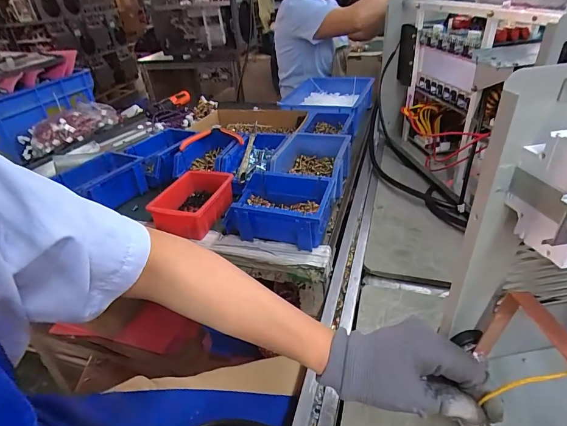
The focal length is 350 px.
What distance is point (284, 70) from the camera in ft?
4.413

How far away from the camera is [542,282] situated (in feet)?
1.058

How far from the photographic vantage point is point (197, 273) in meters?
0.351

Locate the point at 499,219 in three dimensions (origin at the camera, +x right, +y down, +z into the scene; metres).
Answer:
(0.165, 0.005, 0.270)

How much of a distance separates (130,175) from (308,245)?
1.340 feet

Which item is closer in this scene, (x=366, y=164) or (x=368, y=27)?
(x=366, y=164)

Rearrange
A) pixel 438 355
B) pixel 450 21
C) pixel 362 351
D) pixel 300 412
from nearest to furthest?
pixel 438 355 < pixel 362 351 < pixel 300 412 < pixel 450 21

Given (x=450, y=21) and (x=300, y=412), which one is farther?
(x=450, y=21)

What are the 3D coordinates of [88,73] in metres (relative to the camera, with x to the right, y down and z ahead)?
(-0.667, -0.476, 1.191)

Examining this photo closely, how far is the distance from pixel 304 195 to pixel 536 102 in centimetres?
37.0

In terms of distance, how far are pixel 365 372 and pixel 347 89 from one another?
88.1 cm

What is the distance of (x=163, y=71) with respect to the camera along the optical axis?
2.092 metres

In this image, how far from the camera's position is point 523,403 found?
33.0 centimetres

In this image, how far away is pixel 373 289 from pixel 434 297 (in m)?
0.080

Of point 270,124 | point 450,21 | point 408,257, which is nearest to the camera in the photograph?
point 408,257

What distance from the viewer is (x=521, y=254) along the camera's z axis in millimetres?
297

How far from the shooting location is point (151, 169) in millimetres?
696

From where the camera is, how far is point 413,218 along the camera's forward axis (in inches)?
23.74

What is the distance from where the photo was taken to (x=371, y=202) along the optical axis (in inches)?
26.68

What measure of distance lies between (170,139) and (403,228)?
53.8cm

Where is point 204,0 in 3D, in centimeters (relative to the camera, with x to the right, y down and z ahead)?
(-41.6, -112.4, 185.1)

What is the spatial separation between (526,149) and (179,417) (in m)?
0.470
